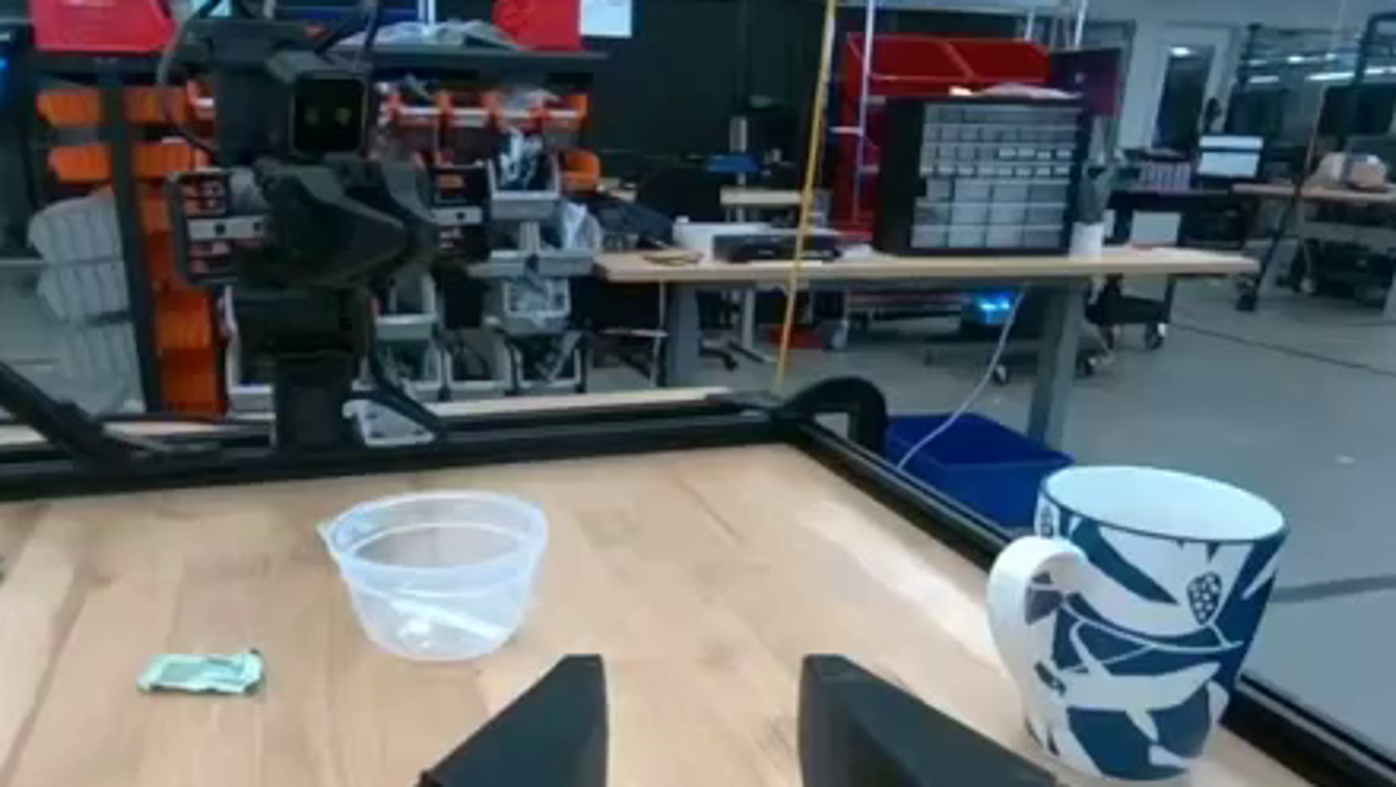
the cup at column 1134, row 588 camera depth ... 36.3 cm
required jaw opening for the cup at column 1134, row 588 ... 10.0 cm
